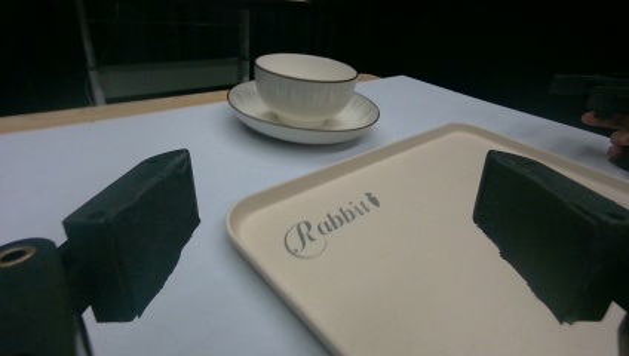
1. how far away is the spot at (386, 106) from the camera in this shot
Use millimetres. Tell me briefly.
Approximately 519 mm.
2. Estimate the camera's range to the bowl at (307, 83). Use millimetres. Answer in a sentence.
It's about 313 mm away.
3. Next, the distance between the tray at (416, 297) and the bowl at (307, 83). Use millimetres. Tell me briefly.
Just about 214 mm.
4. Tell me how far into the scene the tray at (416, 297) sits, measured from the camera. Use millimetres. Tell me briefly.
191 mm, roughly.
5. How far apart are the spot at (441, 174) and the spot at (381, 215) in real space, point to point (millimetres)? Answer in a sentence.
It's about 112 mm.
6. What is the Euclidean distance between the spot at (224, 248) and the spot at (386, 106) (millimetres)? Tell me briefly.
Around 391 mm, point to point.
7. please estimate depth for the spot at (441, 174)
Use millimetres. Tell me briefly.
Depth: 330 mm.
